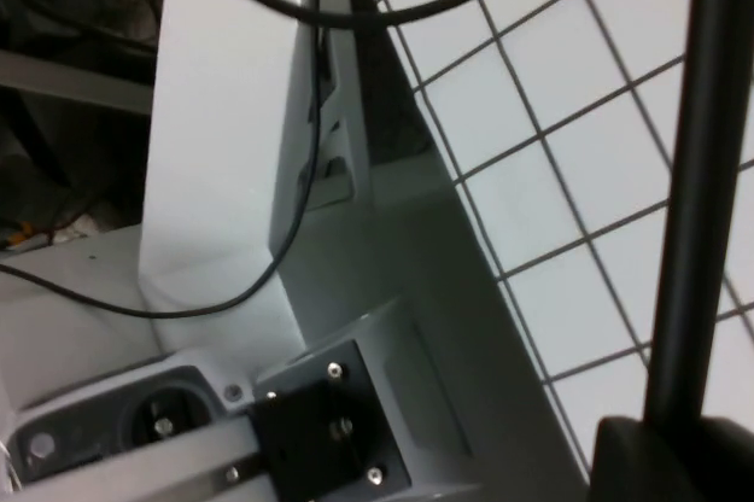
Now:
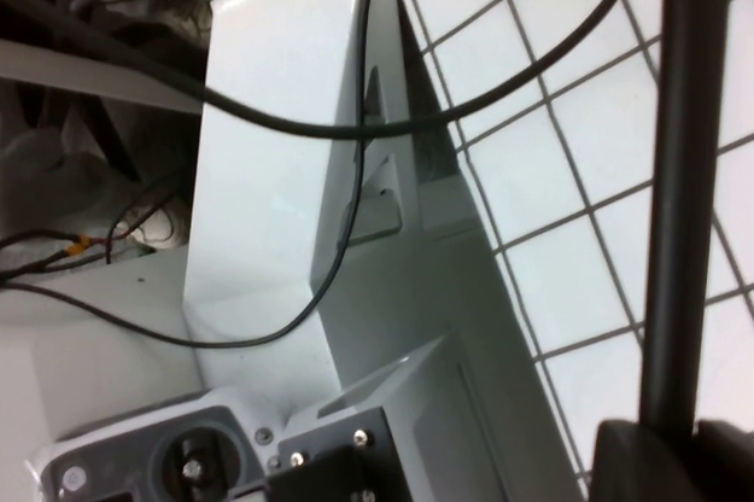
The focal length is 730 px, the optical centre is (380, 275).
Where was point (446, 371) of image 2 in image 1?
[404, 327]
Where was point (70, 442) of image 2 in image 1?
[35, 409]
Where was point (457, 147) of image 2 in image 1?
[414, 87]
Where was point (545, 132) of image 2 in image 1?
[497, 67]
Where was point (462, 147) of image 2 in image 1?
[419, 87]
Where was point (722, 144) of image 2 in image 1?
[656, 67]
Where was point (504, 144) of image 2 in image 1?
[460, 81]
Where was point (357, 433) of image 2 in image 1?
[331, 366]
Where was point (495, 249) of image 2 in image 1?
[454, 179]
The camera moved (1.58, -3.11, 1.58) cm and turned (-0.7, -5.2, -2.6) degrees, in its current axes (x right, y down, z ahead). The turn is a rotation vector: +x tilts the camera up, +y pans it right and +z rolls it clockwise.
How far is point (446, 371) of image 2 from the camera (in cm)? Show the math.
Same point in image 1: (404, 327)
Lens distortion: small
With the camera's turn undone = (404, 327) rotated by (0.7, 5.2, 2.6) degrees = (468, 321)
Shift in y = 321 - 371 = -50 px
Pixels from centre = 321 - 275 = 46 px
Depth = (focal length · move down - pixels from centre · move ahead) / shift = (730 · (-3.11) - 46 · 1.58) / (-50) = (-2270.3 - 72.68) / (-50) = -2342.98 / (-50) = 46.9 cm
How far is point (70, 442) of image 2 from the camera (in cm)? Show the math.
Same point in image 1: (35, 409)
Lens distortion: small
With the camera's turn undone = (35, 409) rotated by (0.7, 5.2, 2.6) degrees = (108, 381)
Shift in y = 381 - 442 = -61 px
Pixels from centre = 381 - 275 = 106 px
Depth = (focal length · move down - pixels from centre · move ahead) / shift = (730 · (-3.11) - 106 · 1.58) / (-61) = (-2270.3 - 167.48) / (-61) = -2437.78 / (-61) = 40.0 cm
